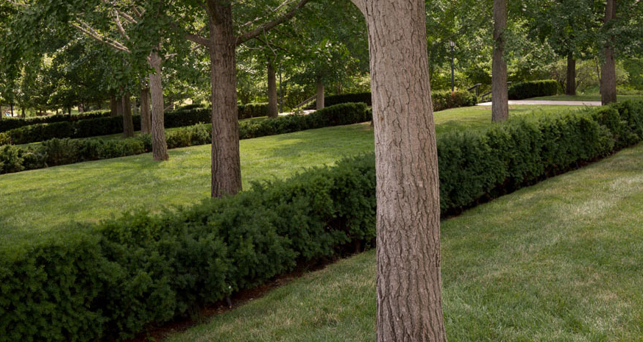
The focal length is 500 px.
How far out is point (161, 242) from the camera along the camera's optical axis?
517 cm

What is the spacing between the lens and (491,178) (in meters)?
9.39

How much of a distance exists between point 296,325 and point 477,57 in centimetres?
1494

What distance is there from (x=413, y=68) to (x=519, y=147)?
7.95 m

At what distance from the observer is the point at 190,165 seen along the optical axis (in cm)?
1460

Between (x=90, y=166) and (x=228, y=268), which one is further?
(x=90, y=166)

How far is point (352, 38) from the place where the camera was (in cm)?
959

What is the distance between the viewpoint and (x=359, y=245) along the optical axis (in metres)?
7.25

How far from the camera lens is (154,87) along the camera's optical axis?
15.2 metres

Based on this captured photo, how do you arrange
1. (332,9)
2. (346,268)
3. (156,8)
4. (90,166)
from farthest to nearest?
1. (90,166)
2. (332,9)
3. (156,8)
4. (346,268)

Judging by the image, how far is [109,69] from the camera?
15.0 m

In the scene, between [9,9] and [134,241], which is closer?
[134,241]

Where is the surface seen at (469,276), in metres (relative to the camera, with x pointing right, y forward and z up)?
(1.58, 5.33, -1.13)

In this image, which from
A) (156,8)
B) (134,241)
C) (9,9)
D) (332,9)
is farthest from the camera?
(9,9)

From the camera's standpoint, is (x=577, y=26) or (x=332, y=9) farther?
(x=577, y=26)

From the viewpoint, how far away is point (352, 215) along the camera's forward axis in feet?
23.3

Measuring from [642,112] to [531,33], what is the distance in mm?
6283

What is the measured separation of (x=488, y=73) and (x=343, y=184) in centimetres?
3682

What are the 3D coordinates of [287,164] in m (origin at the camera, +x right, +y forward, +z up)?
(-0.94, 13.81, 0.18)

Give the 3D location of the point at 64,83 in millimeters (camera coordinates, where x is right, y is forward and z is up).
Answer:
(-14274, 28014, 4861)

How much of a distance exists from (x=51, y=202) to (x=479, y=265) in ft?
29.9

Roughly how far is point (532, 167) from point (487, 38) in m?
7.04

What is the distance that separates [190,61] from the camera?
8.31 meters
